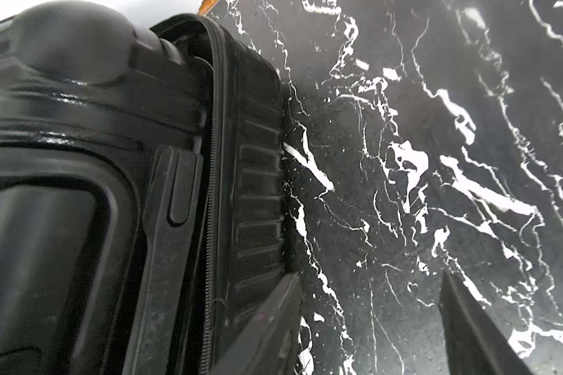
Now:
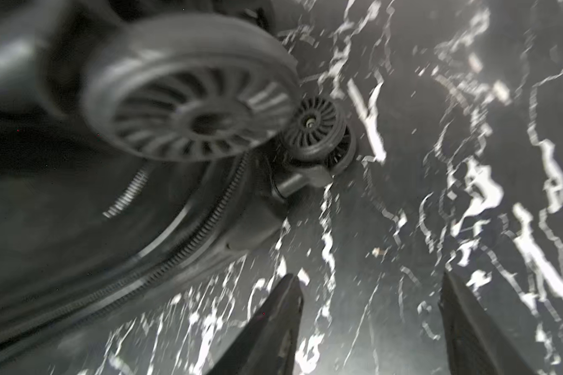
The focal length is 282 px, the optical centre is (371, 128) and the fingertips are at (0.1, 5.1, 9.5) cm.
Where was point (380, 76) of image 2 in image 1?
[301, 124]
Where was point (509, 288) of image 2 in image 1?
[467, 227]
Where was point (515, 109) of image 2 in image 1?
[406, 79]
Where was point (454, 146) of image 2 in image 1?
[376, 141]
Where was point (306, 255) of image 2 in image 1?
[313, 299]
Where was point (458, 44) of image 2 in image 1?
[344, 58]
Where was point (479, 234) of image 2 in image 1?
[425, 199]
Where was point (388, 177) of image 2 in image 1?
[341, 199]
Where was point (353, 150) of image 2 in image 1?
[307, 196]
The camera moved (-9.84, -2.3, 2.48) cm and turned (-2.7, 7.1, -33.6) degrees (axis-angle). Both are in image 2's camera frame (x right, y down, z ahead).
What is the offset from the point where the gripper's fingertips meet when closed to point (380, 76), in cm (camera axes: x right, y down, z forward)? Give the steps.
Match in image 1: (301, 124)
Lens distortion: small
Corrected for the turn = (301, 124) rotated by (2.7, -7.1, 33.6) degrees = (283, 61)
Parallax in x = 283 - 380 = -97 px
Pixels from centre = 283 - 371 = -88 px
Depth = (focal length · move right - pixels from centre · move ahead) / parallax = (282 · (-9.84) - (-88) · 2.48) / (-97) = (-2774.88 - (-218.24)) / (-97) = -2556.64 / (-97) = 26.4 cm
Right of the camera ≈ 0.8 cm
Down from the camera ≈ -4.5 cm
Offset = (right, down, depth) - fingertips = (0.8, -4.5, 26.4) - (0.1, 5.1, 9.5) = (0.7, -9.6, 16.9) cm
Between the fingers? no
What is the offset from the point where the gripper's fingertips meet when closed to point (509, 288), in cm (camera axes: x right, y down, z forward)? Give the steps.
Match in image 1: (467, 227)
Lens distortion: small
Corrected for the turn = (467, 227) rotated by (2.7, -7.1, 33.6) degrees = (366, 236)
Parallax in x = 366 - 509 = -143 px
Pixels from centre = 366 - 371 = -5 px
Depth = (focal length · move right - pixels from centre · move ahead) / parallax = (282 · (-9.84) - (-5) · 2.48) / (-143) = (-2774.88 - (-12.4)) / (-143) = -2762.48 / (-143) = 19.3 cm
Right of the camera ≈ 9.5 cm
Down from the camera ≈ 10.3 cm
Offset = (right, down, depth) - fingertips = (9.5, 10.3, 19.3) - (0.1, 5.1, 9.5) = (9.4, 5.2, 9.8) cm
Between the fingers? no
